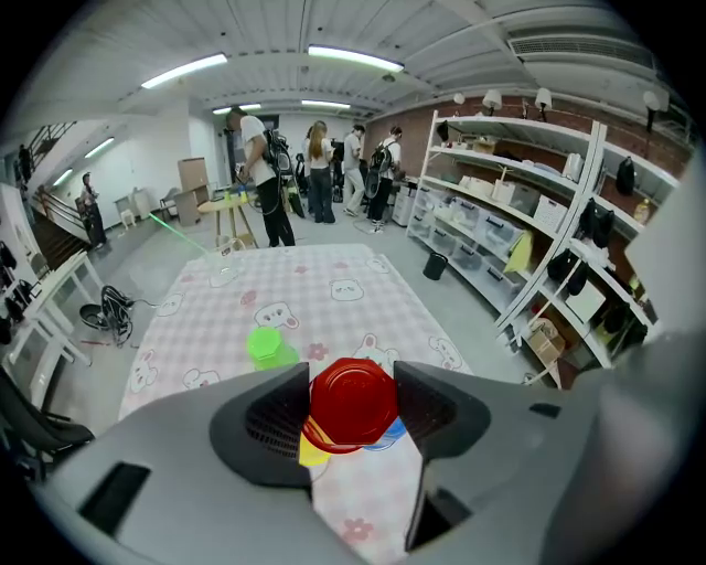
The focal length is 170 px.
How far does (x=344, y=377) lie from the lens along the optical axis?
88mm

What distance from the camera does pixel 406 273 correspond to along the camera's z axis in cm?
191.8

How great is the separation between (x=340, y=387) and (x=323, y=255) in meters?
0.459

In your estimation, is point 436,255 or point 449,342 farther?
point 436,255

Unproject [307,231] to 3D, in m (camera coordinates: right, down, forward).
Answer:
(-0.691, -0.830, 2.566)

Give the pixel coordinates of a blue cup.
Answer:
(386, 438)

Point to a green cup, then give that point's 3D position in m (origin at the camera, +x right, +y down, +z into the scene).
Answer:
(265, 344), at (-0.108, 0.079, 0.192)

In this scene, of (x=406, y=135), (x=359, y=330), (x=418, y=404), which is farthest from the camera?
(x=406, y=135)

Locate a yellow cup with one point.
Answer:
(311, 450)

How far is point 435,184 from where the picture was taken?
7.732 feet

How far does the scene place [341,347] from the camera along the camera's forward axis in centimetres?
28.7

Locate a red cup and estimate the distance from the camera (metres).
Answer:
(354, 403), 0.083 metres

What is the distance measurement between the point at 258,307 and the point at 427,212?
248.7 cm

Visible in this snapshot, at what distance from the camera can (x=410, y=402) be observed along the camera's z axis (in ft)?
0.239

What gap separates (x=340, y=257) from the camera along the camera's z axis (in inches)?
20.15

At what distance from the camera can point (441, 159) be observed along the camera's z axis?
2.260 metres

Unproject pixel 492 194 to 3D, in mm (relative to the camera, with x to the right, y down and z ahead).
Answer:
(1522, -947, 1346)

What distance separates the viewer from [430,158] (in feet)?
6.535

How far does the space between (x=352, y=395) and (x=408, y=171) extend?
4286 millimetres

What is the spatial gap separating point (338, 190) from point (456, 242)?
10.461ft

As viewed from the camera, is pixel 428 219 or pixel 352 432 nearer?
pixel 352 432
